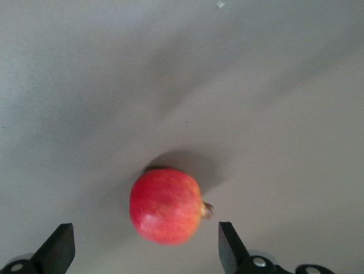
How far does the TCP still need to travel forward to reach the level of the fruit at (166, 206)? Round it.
That'd be 6 centimeters.

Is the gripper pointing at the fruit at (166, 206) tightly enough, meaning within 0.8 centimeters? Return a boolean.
False

